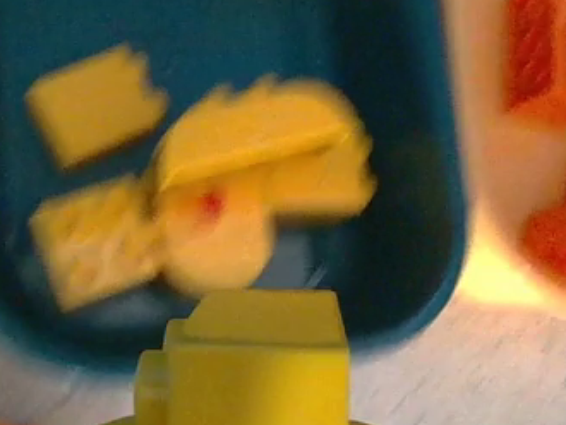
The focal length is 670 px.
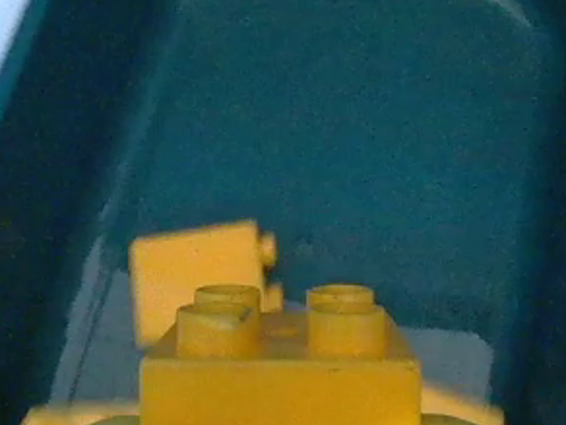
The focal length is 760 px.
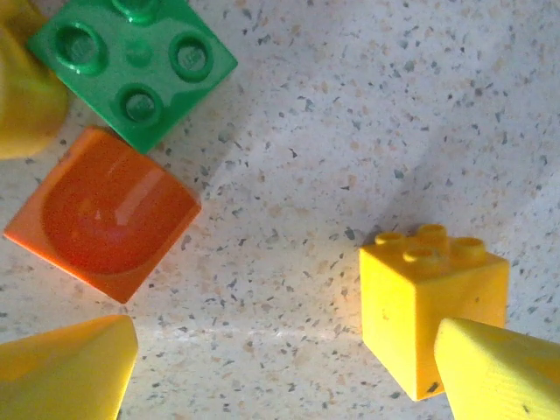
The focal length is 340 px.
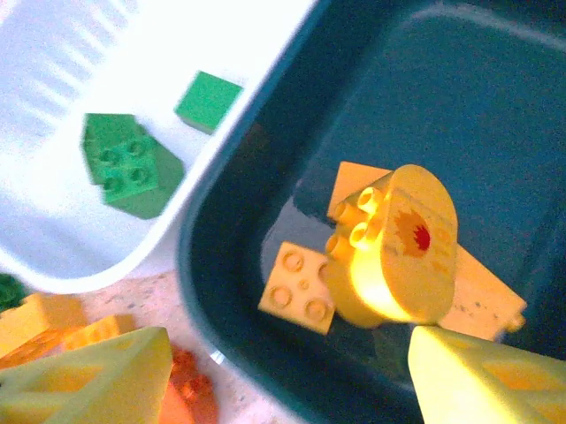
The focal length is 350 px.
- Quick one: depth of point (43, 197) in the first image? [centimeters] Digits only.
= 23.7
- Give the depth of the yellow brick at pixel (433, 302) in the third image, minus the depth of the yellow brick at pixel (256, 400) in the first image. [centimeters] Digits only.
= 2.3
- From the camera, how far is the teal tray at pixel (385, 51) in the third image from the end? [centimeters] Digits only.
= 25.9
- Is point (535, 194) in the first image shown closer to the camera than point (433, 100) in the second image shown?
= No.
